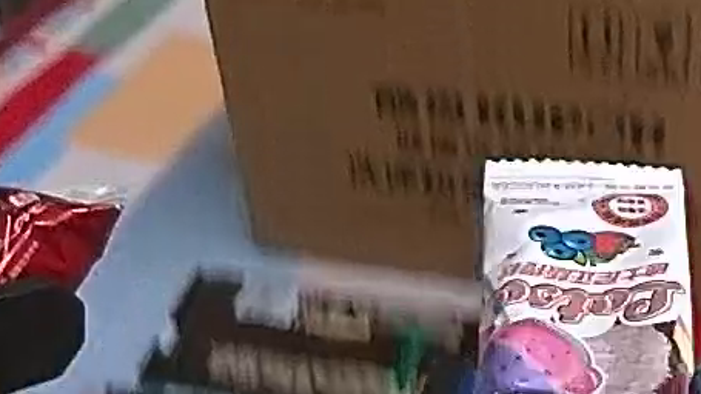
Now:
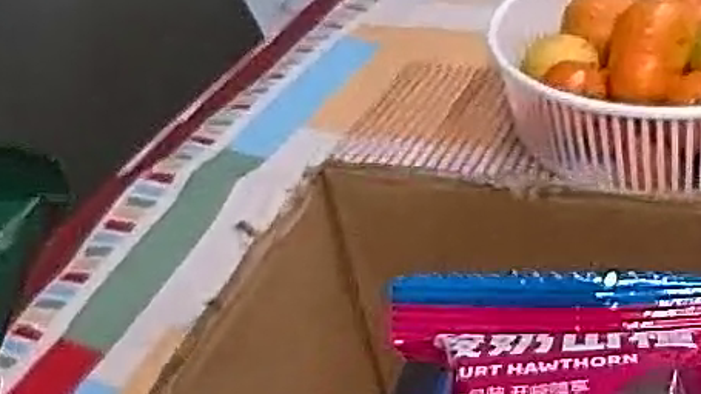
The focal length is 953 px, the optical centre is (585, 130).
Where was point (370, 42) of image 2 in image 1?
out of view
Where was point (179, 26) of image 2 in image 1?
out of view
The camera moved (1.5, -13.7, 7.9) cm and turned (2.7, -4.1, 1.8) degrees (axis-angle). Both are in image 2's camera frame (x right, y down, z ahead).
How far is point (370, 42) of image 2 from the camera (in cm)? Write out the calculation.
In image 1: out of view, so can't triangulate
Estimated depth ≈ 80.8 cm
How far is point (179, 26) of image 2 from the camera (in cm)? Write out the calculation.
In image 1: out of view, so can't triangulate
Estimated depth ≈ 95.5 cm
